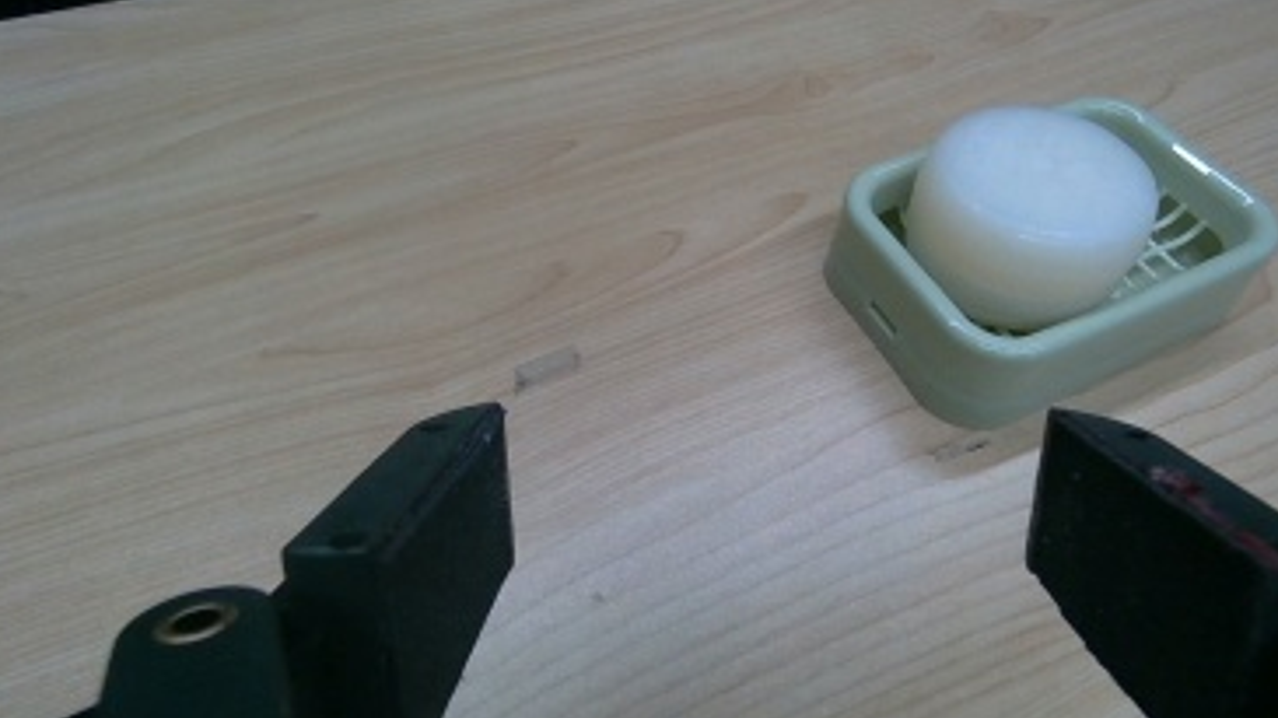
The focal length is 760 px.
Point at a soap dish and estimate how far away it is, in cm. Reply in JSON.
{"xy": [982, 376], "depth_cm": 20.8}
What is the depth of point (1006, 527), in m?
0.209
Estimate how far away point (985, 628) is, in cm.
19.4
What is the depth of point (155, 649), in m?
0.060
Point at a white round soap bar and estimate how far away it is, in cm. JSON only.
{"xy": [1034, 190], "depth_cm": 20.5}
